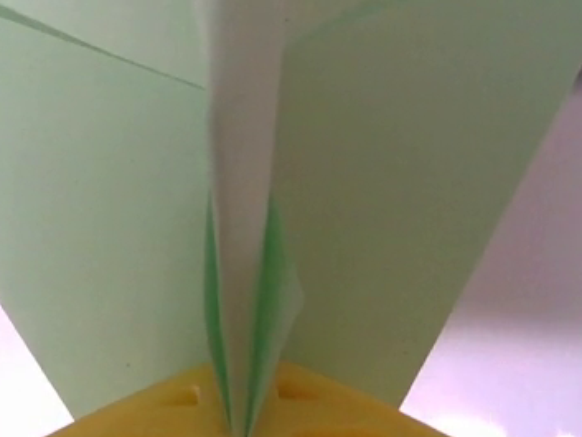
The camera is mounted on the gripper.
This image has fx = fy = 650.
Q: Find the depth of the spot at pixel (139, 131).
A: About 11.8 cm
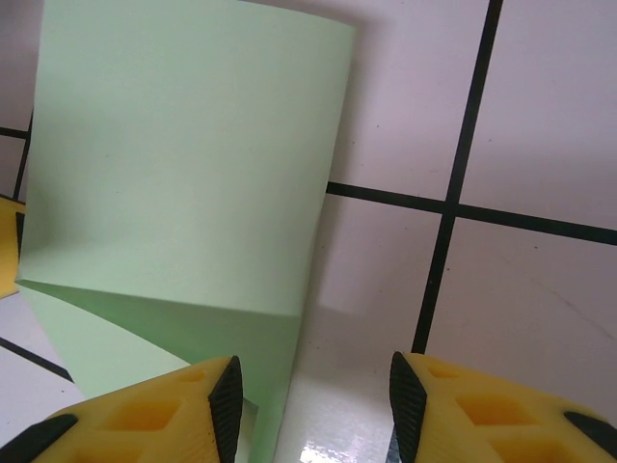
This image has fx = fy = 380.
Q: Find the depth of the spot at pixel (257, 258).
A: About 13.0 cm
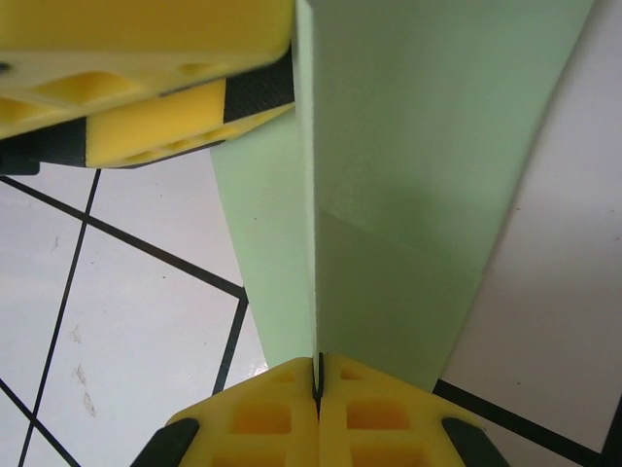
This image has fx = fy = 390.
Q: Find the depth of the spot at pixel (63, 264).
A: About 18.1 cm
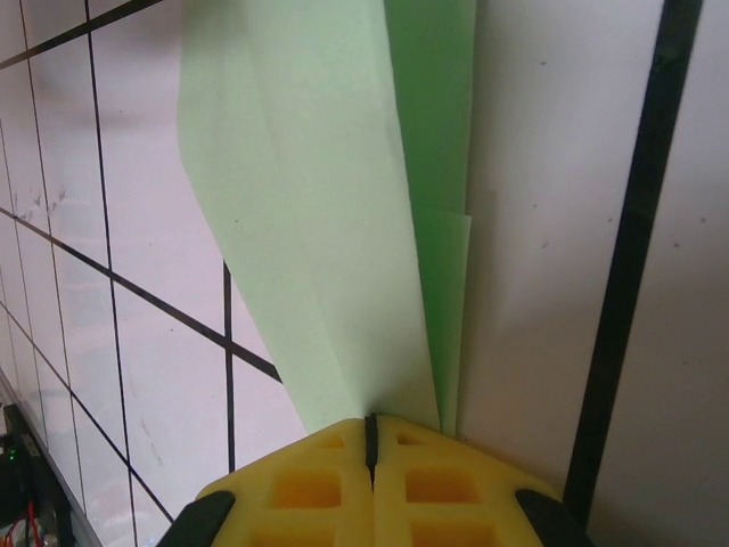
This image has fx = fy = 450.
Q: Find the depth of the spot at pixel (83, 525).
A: About 32.5 cm
